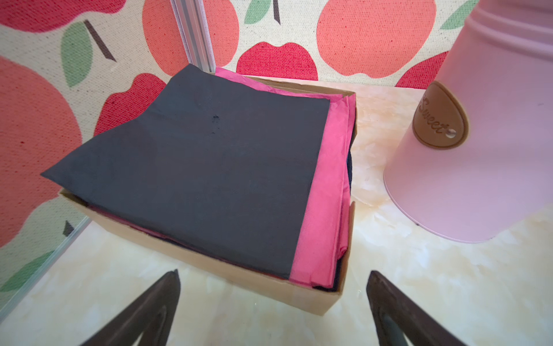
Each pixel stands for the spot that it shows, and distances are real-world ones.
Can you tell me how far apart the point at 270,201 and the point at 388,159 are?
0.170 meters

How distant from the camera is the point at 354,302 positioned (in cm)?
14.4

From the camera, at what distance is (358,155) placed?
0.242m

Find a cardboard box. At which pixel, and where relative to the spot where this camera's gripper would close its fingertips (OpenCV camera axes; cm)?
(269, 285), offset (-0.1, 1.4, 2.1)

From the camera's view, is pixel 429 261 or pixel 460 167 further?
pixel 429 261

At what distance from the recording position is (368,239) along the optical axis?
0.571 ft

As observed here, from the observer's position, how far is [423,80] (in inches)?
14.67

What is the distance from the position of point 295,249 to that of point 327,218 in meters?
0.033

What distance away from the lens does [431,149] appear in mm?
147

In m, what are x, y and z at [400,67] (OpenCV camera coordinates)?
(0.243, -0.180, 0.366)

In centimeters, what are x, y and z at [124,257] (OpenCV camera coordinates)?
(-12.9, 7.3, 16.9)

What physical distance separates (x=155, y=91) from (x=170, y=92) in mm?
134

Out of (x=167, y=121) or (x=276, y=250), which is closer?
(x=276, y=250)

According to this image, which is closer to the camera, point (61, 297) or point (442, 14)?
point (61, 297)

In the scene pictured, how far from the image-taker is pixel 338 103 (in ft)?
0.740

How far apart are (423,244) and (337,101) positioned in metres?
0.159

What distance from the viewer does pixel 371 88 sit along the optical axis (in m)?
0.353

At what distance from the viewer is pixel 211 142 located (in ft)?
0.638
